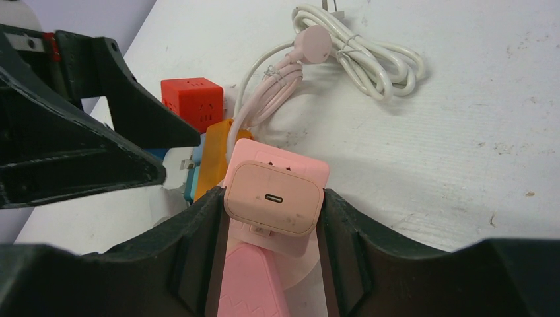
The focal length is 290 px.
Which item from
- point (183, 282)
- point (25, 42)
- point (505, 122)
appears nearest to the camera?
point (183, 282)

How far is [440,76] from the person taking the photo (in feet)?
0.838

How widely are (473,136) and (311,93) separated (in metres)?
0.168

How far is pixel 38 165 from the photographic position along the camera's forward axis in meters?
0.160

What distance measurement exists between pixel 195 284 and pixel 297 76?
251 mm

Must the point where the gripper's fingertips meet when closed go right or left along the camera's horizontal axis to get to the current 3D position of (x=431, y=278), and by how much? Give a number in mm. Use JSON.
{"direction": "right", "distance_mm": 27}

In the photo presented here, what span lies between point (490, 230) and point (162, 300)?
21.3 cm

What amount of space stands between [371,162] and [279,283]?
0.133 m

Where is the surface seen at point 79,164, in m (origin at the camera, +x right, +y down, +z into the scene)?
(-0.114, 0.004, 0.164)

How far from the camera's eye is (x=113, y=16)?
2.291 feet

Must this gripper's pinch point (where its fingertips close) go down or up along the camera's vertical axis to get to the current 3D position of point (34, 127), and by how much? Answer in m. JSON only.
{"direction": "up", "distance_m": 0.035}

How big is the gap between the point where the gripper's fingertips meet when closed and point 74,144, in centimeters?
11.5

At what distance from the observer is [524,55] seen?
225 mm

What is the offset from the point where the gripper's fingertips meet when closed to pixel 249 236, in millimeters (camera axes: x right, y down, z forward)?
(-12, 25, 10)

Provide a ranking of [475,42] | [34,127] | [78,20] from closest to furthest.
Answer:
[34,127], [475,42], [78,20]

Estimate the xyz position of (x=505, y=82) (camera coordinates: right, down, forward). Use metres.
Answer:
(0.180, -0.060, 0.224)

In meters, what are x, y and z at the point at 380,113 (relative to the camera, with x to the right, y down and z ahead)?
(0.097, -0.042, 0.272)

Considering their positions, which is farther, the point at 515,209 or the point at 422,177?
the point at 422,177

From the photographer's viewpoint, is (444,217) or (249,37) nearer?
(444,217)

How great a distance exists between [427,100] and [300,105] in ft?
0.436

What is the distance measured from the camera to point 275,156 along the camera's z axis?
17.0 cm

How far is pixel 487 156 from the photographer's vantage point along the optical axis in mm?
210

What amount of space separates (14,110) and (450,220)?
0.918ft

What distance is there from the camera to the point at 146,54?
0.644 meters

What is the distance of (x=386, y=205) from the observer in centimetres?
23.3

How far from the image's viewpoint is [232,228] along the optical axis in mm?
157

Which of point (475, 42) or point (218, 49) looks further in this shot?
point (218, 49)
